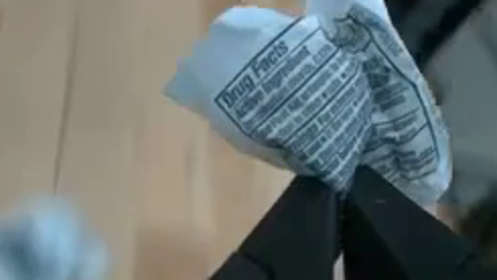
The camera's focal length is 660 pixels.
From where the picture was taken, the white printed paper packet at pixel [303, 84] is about 4.2 in away.
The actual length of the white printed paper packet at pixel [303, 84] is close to 1.9 in.
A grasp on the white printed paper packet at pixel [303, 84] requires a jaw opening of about 1.2 in.
